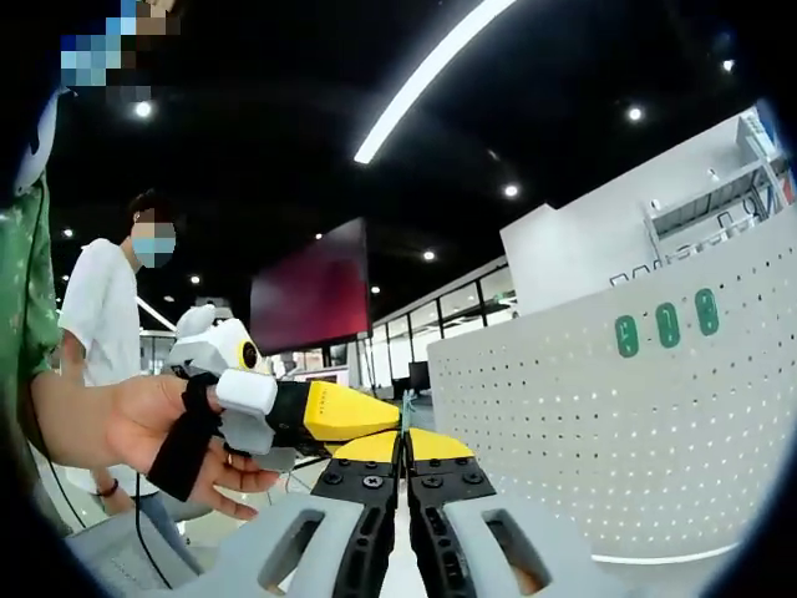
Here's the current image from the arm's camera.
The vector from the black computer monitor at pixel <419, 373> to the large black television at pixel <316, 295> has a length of 2351 mm.
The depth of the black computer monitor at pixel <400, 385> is 2909 mm.
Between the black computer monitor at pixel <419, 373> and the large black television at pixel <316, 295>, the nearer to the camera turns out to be the large black television.
